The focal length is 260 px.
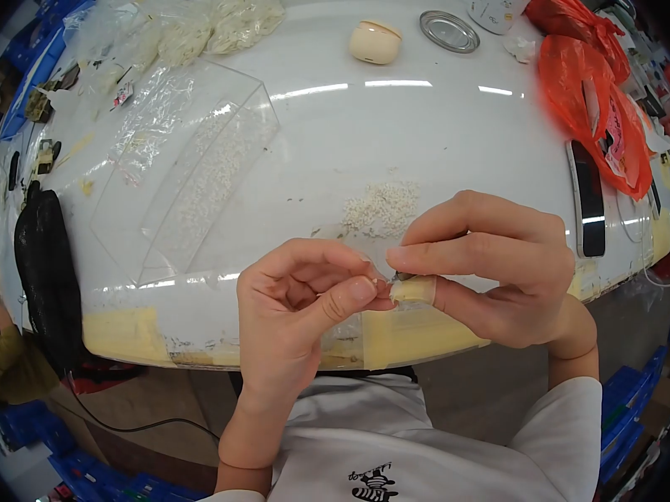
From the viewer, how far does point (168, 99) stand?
202 millimetres

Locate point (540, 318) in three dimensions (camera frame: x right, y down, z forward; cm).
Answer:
(10.0, 3.2, 9.2)

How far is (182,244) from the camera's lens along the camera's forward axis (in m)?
0.215

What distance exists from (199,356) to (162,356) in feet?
0.167

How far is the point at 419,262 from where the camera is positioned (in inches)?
4.15

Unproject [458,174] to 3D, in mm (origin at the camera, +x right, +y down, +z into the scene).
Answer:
(116, -72, 213)

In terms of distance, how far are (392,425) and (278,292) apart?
10.81 inches

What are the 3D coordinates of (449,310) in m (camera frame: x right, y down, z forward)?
(0.055, 0.028, 0.114)

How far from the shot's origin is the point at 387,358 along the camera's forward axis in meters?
0.217

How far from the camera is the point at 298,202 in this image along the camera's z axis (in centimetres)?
21.6

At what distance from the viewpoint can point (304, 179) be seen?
0.217m

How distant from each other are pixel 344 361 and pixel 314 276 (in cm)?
10.4

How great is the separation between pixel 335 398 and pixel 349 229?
9.62 inches

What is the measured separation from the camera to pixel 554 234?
0.082 metres

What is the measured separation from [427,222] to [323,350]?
0.154m

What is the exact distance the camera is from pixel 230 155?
0.694ft

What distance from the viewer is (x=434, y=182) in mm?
215

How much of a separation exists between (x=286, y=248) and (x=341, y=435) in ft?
0.802
